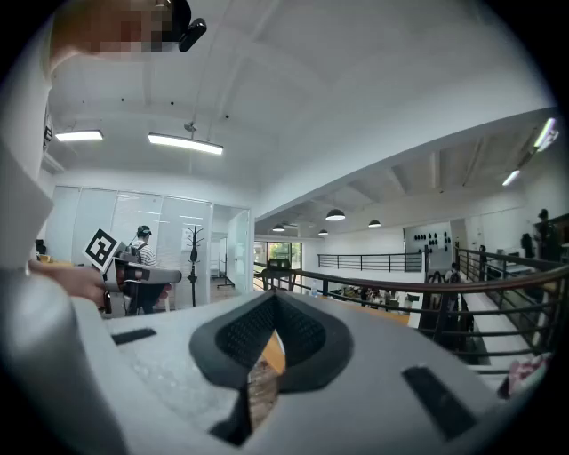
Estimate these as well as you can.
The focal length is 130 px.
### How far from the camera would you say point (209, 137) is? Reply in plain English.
In this image, the depth of point (209, 137) is roughly 2.40 m.

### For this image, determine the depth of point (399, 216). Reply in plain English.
Seen from the camera, point (399, 216) lies at a depth of 4.89 m.

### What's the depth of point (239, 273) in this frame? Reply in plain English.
Point (239, 273) has a depth from the camera of 3.61 m.

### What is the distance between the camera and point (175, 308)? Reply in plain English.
Point (175, 308) is at a depth of 2.10 m.

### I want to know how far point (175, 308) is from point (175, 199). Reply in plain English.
distance from point (175, 308) to point (175, 199) is roughly 2.29 m

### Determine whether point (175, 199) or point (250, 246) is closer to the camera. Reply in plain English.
Between point (175, 199) and point (250, 246), the one more in the foreground is point (175, 199).

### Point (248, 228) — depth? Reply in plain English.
Point (248, 228) lies at roughly 3.34 m from the camera.

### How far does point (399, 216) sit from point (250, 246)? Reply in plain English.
Measured point to point, point (250, 246) and point (399, 216) are 6.51 m apart.

